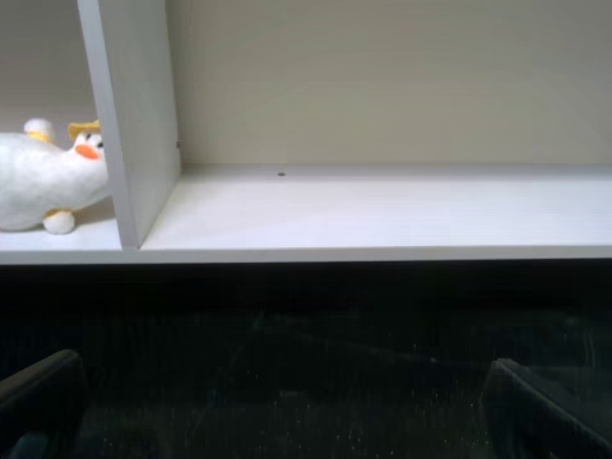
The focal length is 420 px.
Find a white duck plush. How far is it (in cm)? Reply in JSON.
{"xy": [33, 180], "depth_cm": 31.0}
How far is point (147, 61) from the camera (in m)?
0.35
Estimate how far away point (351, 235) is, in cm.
33.9
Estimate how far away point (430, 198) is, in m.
0.40
